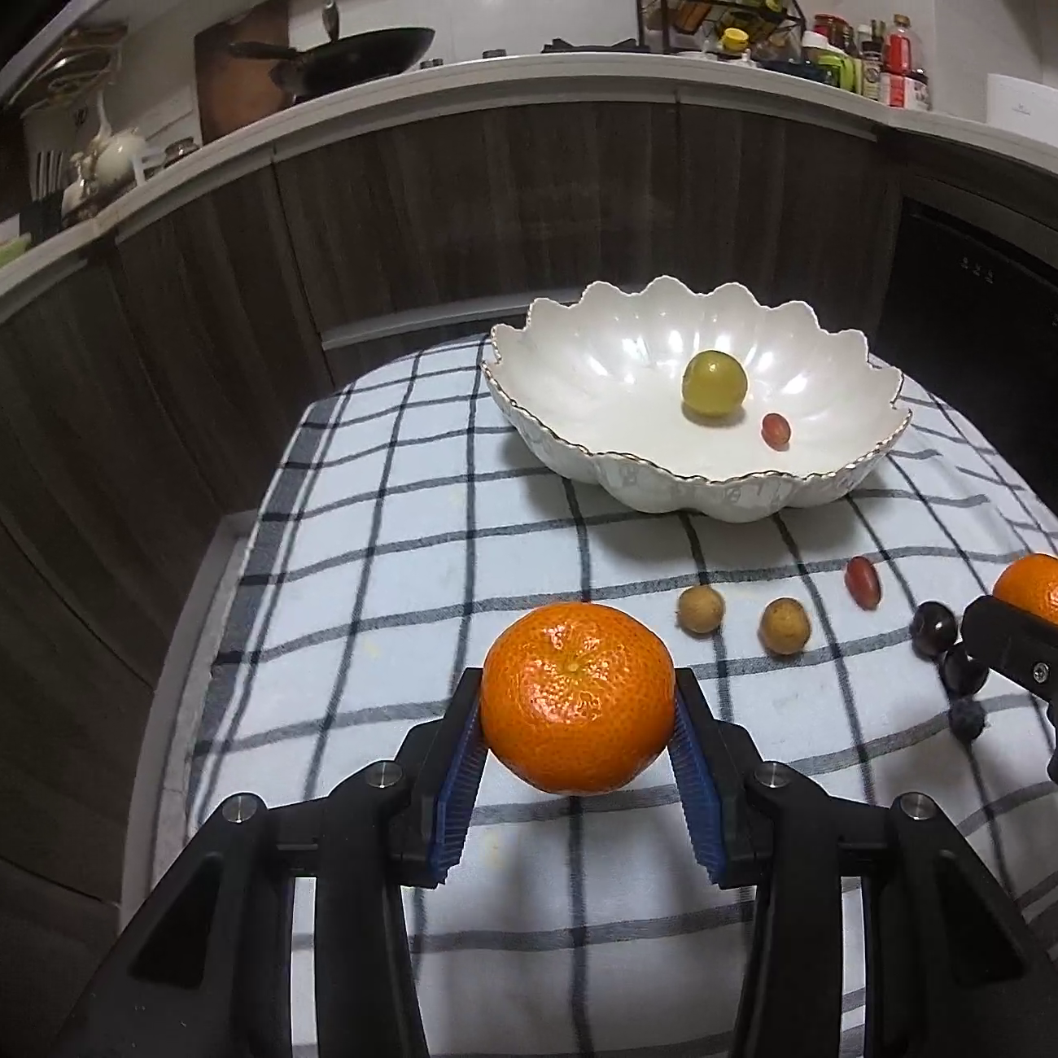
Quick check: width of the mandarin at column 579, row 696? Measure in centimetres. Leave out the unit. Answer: 4.0
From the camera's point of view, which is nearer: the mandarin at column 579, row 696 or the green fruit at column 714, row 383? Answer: mandarin
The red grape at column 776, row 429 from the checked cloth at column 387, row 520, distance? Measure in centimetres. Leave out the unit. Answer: 25.7
